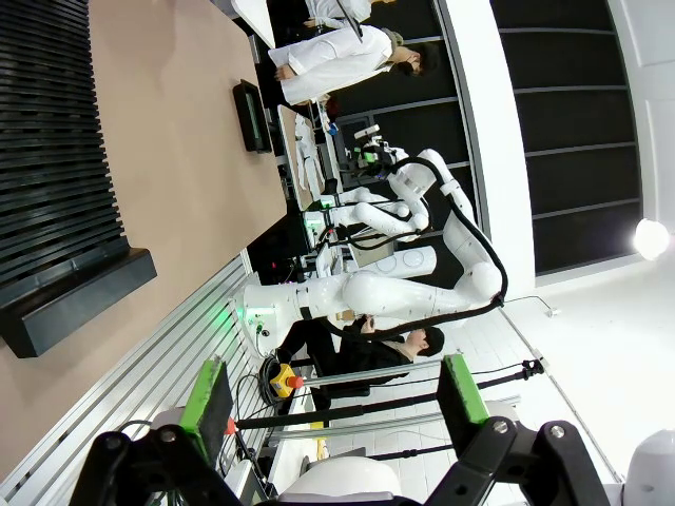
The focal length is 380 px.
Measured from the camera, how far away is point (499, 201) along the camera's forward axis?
4.683 meters

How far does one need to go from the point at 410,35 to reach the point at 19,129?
16.619 feet

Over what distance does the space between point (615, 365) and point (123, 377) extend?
4.106 meters

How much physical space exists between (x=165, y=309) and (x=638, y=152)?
6.386m

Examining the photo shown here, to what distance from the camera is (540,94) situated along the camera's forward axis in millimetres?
4256

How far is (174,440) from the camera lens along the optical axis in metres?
0.091

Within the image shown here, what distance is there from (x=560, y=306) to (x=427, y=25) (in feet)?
13.225

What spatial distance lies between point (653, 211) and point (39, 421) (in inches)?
256.89

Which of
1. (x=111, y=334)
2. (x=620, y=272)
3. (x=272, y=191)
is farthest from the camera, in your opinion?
(x=620, y=272)

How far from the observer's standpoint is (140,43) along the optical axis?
0.438 m

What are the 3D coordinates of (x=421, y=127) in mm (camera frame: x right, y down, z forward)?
(1103, -1723, 4714)

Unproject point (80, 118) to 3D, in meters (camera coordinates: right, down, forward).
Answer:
(-0.245, -0.134, 0.290)

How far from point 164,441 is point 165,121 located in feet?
1.725

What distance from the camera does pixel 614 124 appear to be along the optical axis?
167.38 inches

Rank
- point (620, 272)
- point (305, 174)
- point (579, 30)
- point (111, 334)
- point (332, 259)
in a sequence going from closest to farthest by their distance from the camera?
point (111, 334) < point (305, 174) < point (332, 259) < point (579, 30) < point (620, 272)

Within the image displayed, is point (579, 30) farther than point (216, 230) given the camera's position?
Yes

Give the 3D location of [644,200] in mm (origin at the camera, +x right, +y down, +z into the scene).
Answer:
(4747, -895, 4473)

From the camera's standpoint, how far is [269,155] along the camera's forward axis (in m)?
1.089

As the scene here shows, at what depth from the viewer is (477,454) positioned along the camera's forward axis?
0.276 feet

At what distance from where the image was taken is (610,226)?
4752 mm

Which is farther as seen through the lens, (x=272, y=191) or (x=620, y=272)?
(x=620, y=272)

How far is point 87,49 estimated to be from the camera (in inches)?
11.57

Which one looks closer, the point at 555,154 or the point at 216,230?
the point at 216,230
